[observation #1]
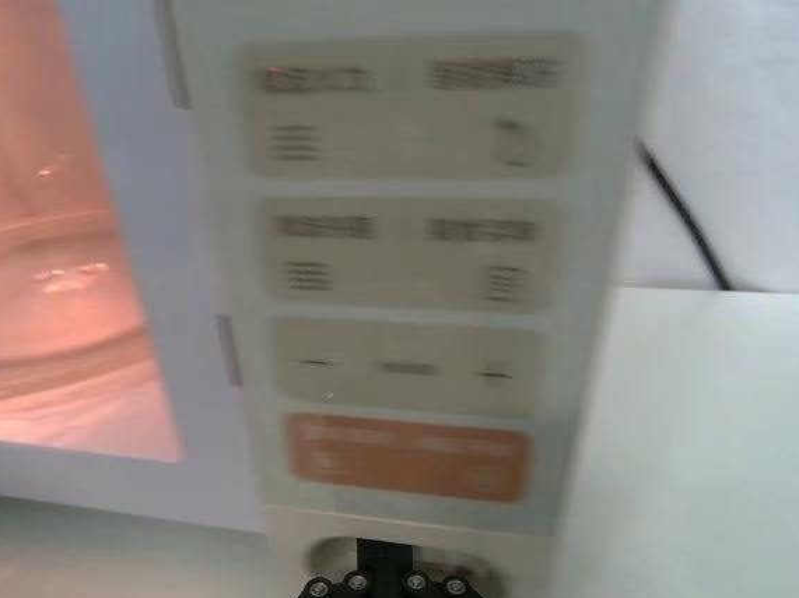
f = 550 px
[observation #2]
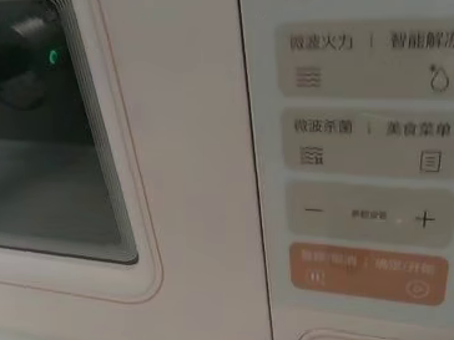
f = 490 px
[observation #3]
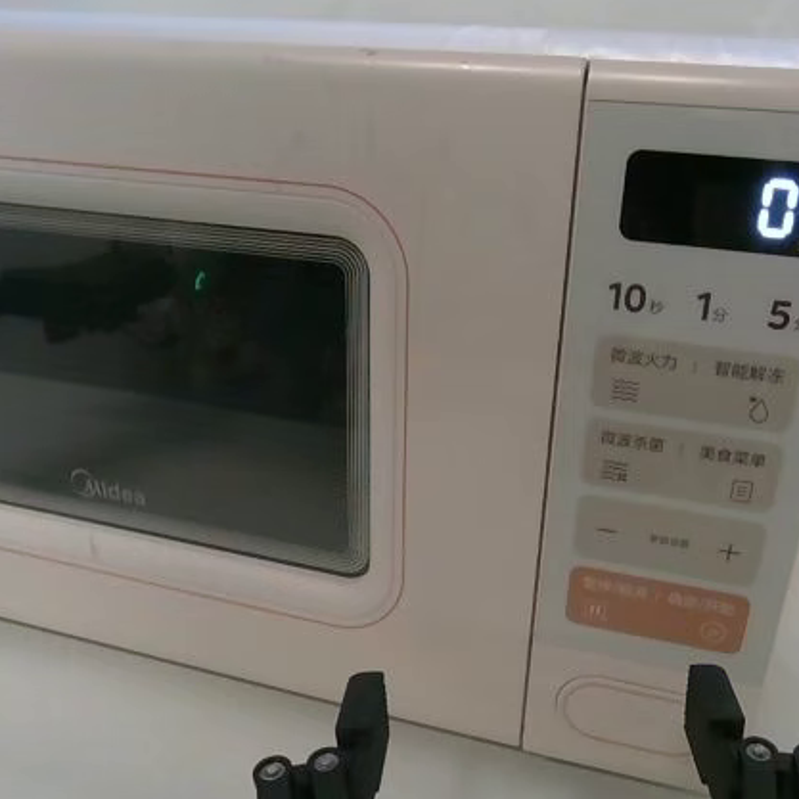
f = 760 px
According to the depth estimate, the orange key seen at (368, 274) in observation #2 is 7 in from the camera.
